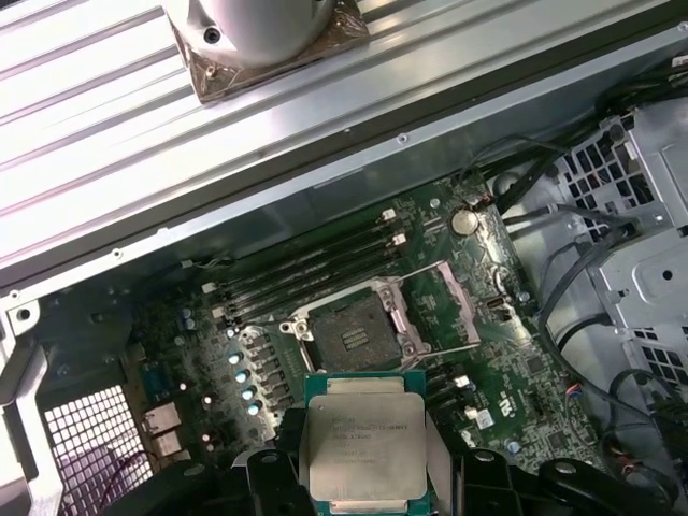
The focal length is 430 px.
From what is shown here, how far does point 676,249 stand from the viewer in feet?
0.824

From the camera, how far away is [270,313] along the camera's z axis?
33.4 centimetres

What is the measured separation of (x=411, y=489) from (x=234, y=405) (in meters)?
0.209

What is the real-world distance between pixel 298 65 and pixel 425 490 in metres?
0.341

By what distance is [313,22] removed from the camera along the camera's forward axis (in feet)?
1.134

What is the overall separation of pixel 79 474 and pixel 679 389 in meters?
0.396

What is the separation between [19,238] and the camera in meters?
0.366

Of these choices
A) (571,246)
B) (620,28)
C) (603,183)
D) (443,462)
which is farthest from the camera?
(571,246)

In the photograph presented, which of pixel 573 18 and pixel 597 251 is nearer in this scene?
pixel 597 251

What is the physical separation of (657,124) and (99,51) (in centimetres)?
44.7

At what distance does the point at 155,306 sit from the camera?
337 mm

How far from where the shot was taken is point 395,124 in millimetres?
192

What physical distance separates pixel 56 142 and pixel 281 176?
30.1cm

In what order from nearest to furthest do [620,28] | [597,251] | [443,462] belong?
[443,462] → [620,28] → [597,251]

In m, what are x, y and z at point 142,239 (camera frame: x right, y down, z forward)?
(-0.090, -0.011, 0.191)

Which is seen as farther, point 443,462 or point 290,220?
point 290,220

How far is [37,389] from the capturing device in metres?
0.202

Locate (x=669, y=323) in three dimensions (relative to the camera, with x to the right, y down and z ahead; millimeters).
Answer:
(226, 41, 290)

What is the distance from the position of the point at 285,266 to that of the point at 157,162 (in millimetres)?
153

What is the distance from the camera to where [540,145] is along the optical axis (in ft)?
1.047

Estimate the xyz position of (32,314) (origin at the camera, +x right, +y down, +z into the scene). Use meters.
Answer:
(-0.140, 0.023, 0.192)

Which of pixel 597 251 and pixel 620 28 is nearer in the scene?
pixel 620 28

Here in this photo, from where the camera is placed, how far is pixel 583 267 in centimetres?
26.9
